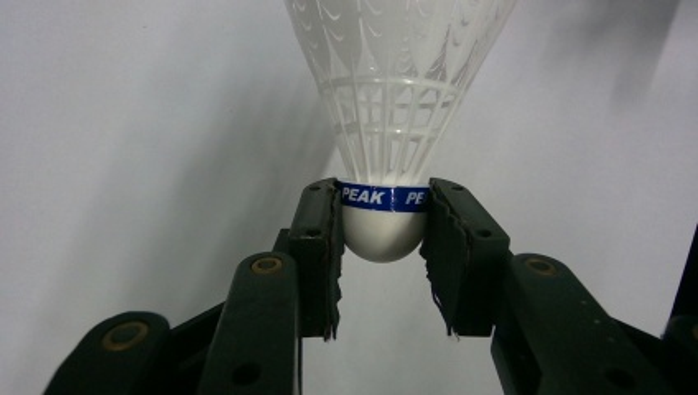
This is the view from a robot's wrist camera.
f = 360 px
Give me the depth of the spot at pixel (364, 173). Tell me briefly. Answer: I'd estimate 78 mm.
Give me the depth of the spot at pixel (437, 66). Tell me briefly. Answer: I'd estimate 70 mm.
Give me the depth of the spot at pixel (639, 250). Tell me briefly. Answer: I'd estimate 196 mm.
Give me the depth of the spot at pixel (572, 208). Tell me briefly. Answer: I'd estimate 195 mm.
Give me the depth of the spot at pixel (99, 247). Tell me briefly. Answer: I'd estimate 173 mm.
